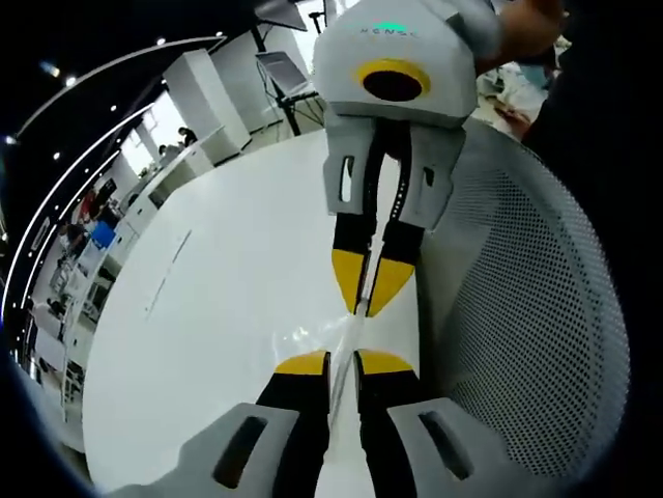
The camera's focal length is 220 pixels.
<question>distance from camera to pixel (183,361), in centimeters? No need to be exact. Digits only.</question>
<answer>27</answer>
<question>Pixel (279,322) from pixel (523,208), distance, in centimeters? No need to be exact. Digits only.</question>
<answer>30</answer>
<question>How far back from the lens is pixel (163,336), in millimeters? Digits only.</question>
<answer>317</answer>
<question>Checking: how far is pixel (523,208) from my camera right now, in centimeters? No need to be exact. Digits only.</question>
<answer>13</answer>
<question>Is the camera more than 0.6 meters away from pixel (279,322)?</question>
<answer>No</answer>
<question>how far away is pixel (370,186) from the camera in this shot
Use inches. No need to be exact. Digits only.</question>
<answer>5</answer>
